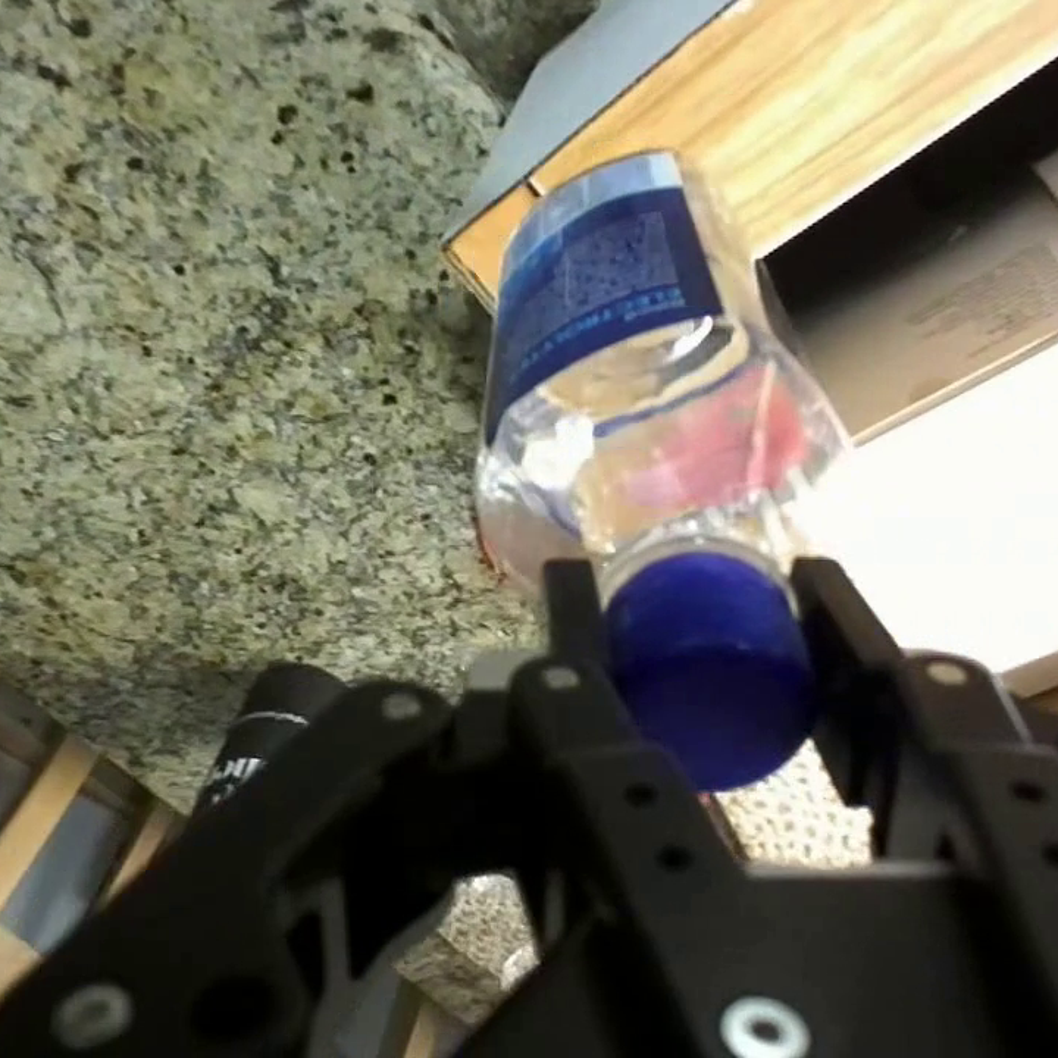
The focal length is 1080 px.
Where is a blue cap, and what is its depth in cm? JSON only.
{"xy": [710, 659], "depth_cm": 14.6}
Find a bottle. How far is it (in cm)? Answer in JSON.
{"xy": [664, 431], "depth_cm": 17.9}
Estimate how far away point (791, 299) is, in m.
0.513
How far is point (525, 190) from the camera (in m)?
0.320
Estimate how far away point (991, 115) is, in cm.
43.1
